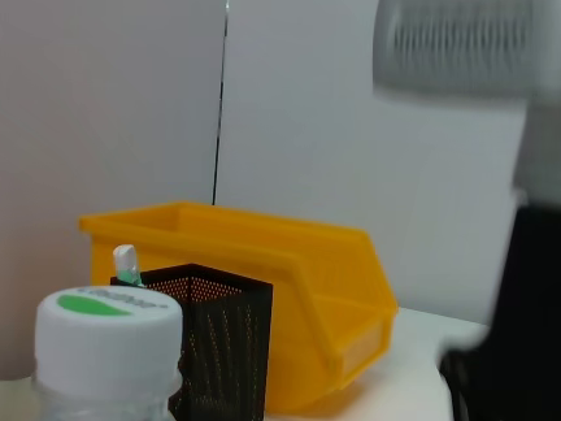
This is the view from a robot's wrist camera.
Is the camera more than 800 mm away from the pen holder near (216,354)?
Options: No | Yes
No
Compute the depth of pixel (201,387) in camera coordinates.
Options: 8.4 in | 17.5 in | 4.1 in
17.5 in
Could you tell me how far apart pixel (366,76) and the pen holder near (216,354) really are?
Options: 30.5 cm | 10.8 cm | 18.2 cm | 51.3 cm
51.3 cm
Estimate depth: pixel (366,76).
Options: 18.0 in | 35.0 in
35.0 in
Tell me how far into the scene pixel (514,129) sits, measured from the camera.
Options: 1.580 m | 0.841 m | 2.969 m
0.841 m
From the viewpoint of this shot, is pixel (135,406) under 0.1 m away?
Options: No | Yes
No
